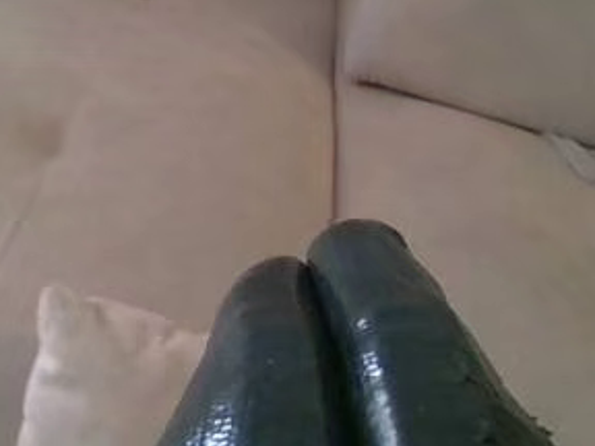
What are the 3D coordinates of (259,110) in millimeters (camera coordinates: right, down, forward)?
(-45, -129, 957)

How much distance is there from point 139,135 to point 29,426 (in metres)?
0.417

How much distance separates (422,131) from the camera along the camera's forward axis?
1042 millimetres

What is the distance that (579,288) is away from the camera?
0.889m

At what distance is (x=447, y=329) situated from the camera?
7.3 cm

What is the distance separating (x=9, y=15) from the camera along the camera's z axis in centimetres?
94.2

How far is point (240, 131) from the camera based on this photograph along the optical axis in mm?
909

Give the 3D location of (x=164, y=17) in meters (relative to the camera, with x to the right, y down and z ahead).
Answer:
(-0.175, -0.268, 1.075)

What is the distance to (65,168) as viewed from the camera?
782 millimetres

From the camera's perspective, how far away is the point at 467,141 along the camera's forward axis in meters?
1.049

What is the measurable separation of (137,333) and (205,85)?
54.4cm

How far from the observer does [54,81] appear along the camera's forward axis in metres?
0.867

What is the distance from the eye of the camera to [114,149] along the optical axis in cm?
81.8

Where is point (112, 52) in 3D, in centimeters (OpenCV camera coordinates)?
(-21.4, -19.7, 94.9)
